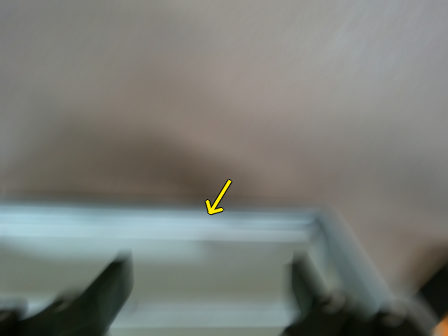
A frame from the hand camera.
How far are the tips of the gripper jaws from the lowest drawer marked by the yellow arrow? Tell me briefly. The lowest drawer marked by the yellow arrow is 5.1cm away.
